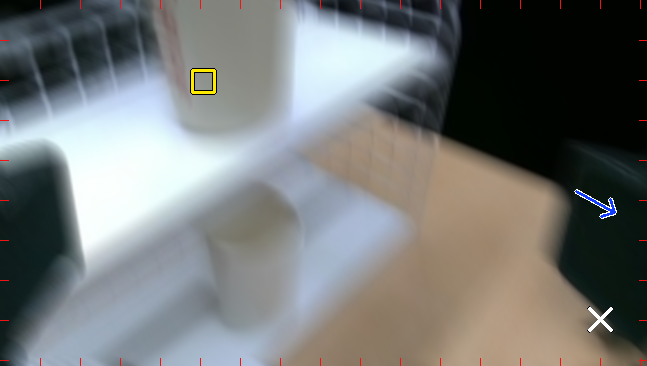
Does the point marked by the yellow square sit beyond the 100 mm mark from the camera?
Yes.

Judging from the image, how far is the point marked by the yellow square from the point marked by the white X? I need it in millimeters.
401

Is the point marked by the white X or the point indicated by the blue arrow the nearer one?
point indicated by the blue arrow

